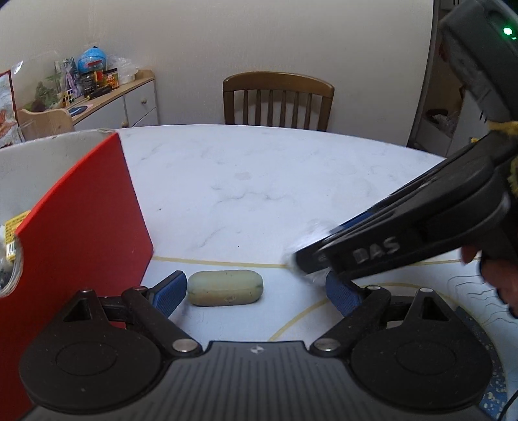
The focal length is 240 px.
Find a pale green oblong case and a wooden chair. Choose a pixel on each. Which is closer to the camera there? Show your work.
Pale green oblong case: at (226, 287), depth ~ 15.2 cm
Wooden chair: at (278, 81), depth ~ 86.8 cm
Comparison: 15.2 < 86.8
Closer: pale green oblong case
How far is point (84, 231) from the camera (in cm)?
10.2
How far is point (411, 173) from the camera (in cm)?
33.0
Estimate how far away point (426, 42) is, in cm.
71.4
